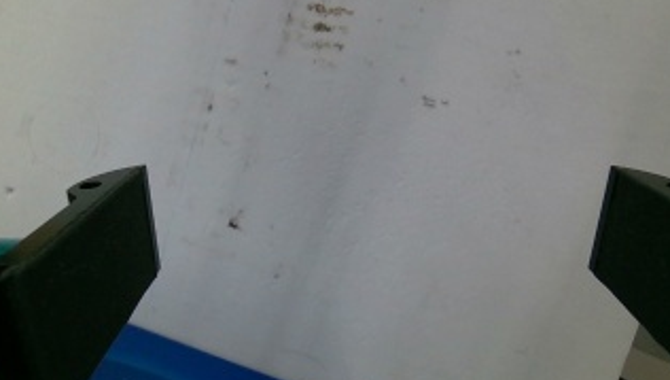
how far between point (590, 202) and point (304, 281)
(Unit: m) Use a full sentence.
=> Measured point to point, point (590, 202) and point (304, 281) are 0.182 m apart.
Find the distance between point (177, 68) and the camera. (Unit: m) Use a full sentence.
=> In camera coordinates, point (177, 68) has a depth of 0.292 m.
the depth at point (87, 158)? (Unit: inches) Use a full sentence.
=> The range from the camera to point (87, 158) is 11.8 in.
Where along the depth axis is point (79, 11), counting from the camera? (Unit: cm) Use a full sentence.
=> Seen from the camera, point (79, 11) lies at a depth of 29.4 cm.
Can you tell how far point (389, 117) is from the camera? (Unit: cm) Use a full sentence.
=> Point (389, 117) lies at roughly 28.4 cm from the camera.
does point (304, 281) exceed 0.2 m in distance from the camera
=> yes
